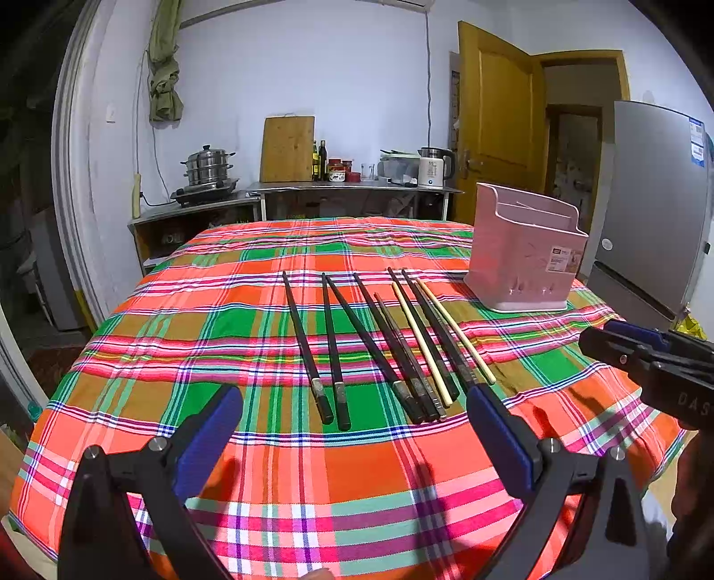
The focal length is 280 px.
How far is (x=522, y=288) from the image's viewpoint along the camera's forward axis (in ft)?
0.923

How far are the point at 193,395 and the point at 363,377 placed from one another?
134mm

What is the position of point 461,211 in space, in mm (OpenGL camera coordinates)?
(676, 592, -1542)

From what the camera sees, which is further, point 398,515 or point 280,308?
point 280,308

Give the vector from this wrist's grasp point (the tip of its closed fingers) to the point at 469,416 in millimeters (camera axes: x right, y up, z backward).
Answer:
(49, -11, 29)

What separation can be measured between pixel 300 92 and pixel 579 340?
1.831 metres

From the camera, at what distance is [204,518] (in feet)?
0.321

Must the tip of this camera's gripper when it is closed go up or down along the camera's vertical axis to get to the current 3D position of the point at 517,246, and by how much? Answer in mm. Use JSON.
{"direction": "up", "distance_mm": 99}

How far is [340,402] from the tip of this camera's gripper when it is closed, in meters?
0.061

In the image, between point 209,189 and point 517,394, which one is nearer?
point 517,394

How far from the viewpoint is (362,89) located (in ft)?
4.431

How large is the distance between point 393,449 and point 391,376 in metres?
0.063

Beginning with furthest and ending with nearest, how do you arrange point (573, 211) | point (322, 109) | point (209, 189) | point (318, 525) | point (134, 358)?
point (322, 109) > point (209, 189) > point (573, 211) > point (134, 358) > point (318, 525)

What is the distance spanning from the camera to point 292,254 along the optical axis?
1.338 feet

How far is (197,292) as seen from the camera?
1.006 feet

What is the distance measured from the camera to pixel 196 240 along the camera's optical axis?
52.7cm

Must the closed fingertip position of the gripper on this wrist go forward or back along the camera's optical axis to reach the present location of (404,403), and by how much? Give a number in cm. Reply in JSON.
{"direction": "forward", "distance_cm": 5.1}

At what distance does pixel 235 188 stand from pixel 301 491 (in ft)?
5.701

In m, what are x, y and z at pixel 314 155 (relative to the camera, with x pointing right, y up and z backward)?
(-0.231, 0.924, -1.487)

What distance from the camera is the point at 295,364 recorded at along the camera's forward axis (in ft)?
0.710

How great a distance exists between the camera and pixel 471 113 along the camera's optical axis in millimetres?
1233

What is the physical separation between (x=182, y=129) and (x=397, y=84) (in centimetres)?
141.4

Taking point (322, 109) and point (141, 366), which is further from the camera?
point (322, 109)

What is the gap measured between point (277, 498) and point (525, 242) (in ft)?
1.025

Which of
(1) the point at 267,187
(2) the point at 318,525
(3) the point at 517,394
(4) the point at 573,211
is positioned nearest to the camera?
(2) the point at 318,525

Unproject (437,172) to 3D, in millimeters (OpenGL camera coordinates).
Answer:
(460, 723, -1302)

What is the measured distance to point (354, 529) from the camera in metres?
0.102
